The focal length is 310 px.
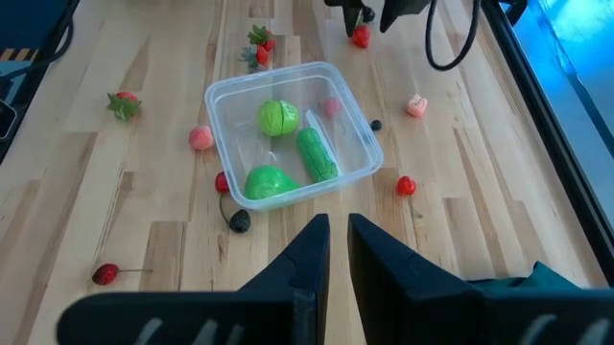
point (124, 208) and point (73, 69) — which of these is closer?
point (124, 208)

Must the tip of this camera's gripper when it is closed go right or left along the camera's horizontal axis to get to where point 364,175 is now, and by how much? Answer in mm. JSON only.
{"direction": "right", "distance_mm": 49}

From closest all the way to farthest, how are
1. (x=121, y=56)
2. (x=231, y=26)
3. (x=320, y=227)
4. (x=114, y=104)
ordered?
(x=320, y=227) < (x=114, y=104) < (x=121, y=56) < (x=231, y=26)

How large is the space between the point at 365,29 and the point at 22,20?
1.743 ft

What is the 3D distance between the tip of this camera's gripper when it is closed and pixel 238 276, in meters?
0.26

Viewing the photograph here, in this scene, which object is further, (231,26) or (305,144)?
(231,26)

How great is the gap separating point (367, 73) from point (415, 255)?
0.46 metres

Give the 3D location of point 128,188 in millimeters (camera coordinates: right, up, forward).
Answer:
(-215, -17, 367)

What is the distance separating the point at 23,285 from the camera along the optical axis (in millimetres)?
312

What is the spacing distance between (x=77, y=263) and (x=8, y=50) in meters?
0.35

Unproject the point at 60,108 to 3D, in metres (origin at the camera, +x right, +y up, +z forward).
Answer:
(-0.328, 0.086, 0.406)

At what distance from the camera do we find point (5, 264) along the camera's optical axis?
0.32 m

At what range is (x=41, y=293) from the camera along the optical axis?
310 mm

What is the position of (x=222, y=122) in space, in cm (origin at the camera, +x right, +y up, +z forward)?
(-11.6, 6.8, 41.2)

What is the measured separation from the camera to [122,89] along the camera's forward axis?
429mm

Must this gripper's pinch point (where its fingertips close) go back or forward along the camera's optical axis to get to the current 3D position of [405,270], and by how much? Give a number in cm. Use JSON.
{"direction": "back", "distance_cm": 4.3}

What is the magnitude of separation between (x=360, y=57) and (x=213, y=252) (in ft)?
1.21

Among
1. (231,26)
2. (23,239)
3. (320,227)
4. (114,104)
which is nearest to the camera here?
(320,227)

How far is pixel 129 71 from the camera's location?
0.44 m

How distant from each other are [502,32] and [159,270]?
2.201 feet

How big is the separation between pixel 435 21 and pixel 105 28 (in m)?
0.56

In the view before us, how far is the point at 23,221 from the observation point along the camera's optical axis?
339mm

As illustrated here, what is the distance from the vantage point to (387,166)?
417mm

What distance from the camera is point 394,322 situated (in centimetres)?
6.2

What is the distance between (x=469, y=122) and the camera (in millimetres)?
466

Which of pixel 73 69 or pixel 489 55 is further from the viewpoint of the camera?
pixel 489 55

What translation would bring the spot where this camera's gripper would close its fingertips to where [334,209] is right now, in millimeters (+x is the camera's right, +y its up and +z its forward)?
(19, -25, 274)
